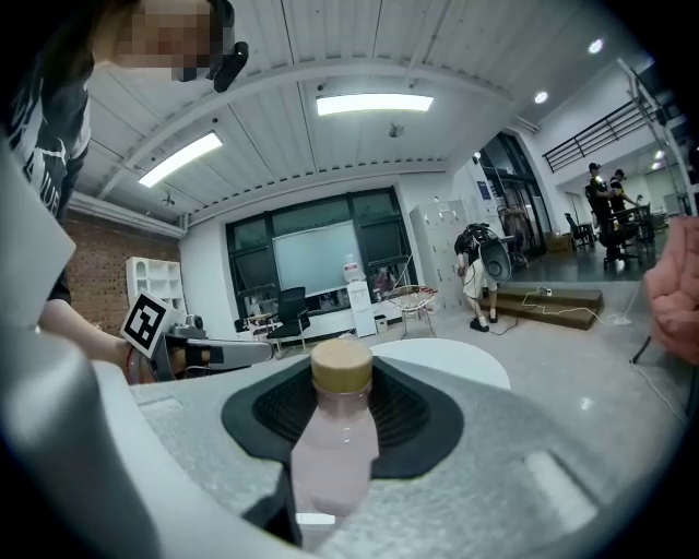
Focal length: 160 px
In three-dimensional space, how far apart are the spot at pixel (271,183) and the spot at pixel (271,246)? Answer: 1155mm
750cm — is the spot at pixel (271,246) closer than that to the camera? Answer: Yes
